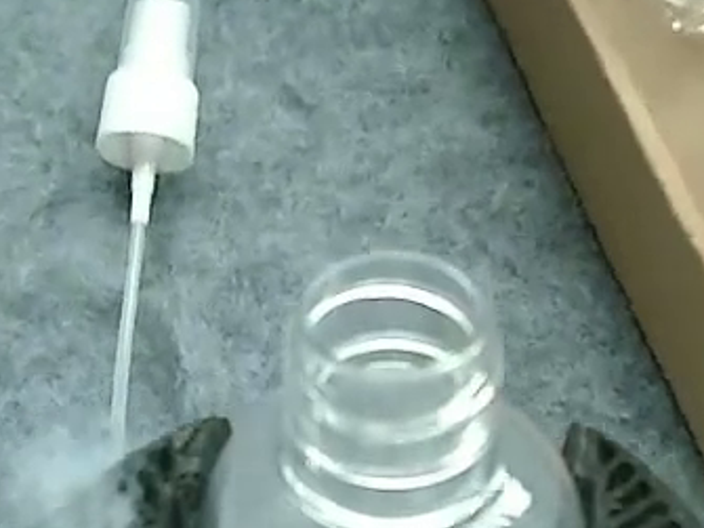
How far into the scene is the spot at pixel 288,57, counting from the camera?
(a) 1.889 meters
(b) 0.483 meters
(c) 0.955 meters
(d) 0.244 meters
d
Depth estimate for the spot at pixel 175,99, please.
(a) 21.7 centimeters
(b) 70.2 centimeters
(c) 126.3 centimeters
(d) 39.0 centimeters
a
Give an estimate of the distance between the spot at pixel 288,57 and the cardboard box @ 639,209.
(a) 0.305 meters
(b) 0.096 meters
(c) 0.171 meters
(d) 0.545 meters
b
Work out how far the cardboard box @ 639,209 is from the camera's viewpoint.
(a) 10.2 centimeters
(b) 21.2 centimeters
b
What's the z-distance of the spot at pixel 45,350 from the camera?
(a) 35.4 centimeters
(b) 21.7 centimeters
b
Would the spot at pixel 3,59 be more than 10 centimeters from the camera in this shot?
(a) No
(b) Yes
b
